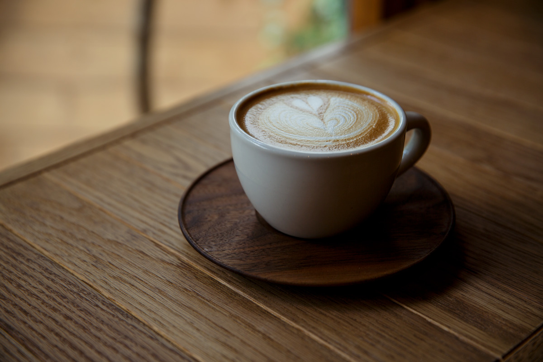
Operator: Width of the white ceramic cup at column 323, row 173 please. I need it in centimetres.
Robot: Approximately 9.7 centimetres.
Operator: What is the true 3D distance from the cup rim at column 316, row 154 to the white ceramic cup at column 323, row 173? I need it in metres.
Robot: About 0.011 metres apart.
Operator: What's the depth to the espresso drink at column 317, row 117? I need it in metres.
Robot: I'd say 0.456 metres.
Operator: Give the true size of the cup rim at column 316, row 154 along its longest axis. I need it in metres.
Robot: It's about 0.096 metres long.
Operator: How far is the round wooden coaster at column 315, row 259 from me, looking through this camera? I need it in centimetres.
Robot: 43.0 centimetres or so.
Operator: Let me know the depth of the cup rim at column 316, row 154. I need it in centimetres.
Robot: About 40.8 centimetres.
